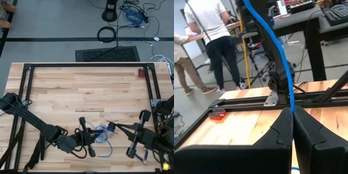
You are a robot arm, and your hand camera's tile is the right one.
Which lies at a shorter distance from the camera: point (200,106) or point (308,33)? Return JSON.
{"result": "point (308,33)"}
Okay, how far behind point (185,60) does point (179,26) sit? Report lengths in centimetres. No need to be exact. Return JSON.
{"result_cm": 204}
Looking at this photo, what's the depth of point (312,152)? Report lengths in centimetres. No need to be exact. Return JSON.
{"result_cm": 6}
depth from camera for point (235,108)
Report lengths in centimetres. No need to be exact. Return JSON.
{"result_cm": 67}
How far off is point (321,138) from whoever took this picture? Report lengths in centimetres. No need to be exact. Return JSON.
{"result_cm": 6}
